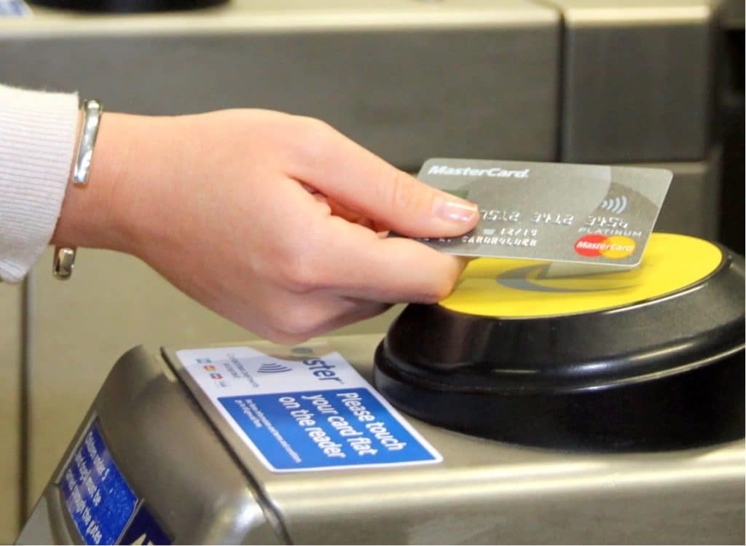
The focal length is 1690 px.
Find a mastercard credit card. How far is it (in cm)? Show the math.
Position in the image: (551, 209)
Edge pixels: (419, 178), (656, 218)
Apparent size = √((656 − 419)² + (218 − 178)²) = 240 px
Actual size ≈ 8.2 cm
Depth = focal length × actual size ÷ apparent size = 1690 × 8.2 ÷ 240 = 57.7 cm
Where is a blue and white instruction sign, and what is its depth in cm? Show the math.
Position in the image: (306, 411)
Edge pixels: (176, 353), (440, 460)
Apparent size = √((440 − 176)² + (460 − 353)²) = 285 px
Actual size ≈ 9.4 cm
Depth = focal length × actual size ÷ apparent size = 1690 × 9.4 ÷ 285 = 55.7 cm
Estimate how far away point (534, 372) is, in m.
0.532
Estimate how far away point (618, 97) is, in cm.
81.0
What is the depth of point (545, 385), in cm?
53.0
